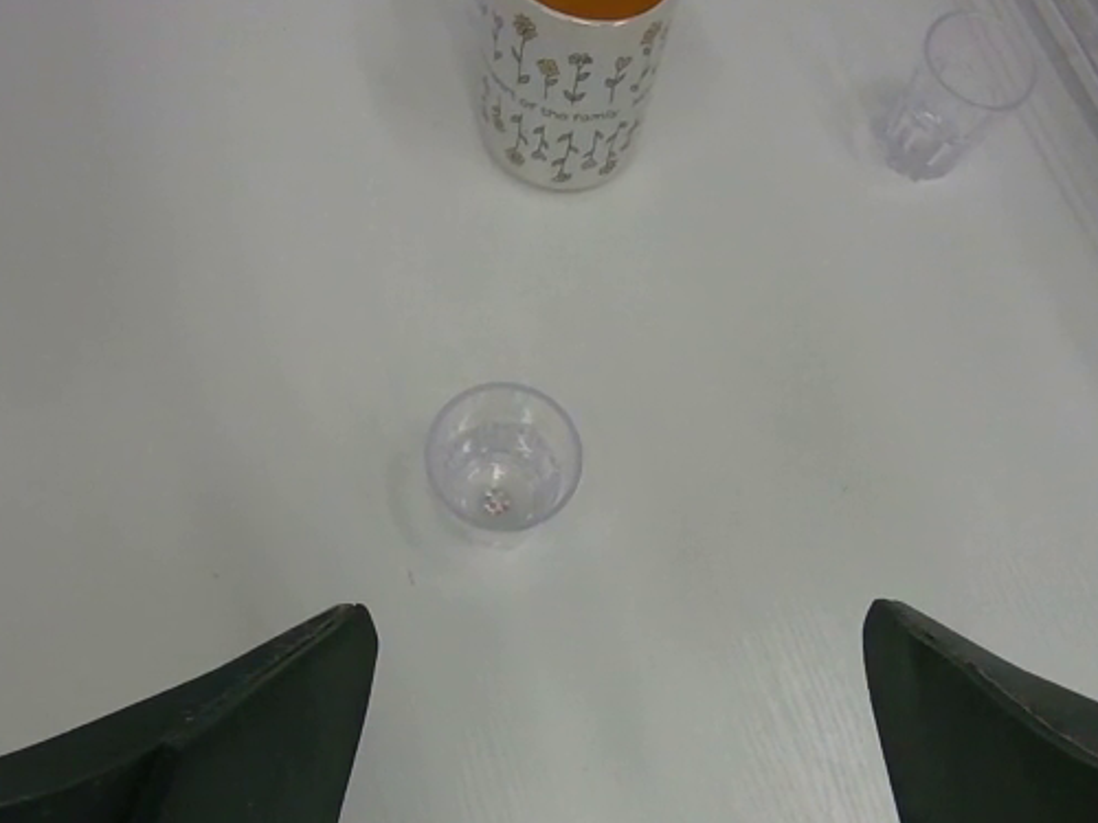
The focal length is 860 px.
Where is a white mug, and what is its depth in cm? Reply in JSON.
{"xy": [567, 80], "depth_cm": 38.4}
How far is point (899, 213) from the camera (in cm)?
49.8
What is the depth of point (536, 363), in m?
0.436
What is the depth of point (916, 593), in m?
0.436
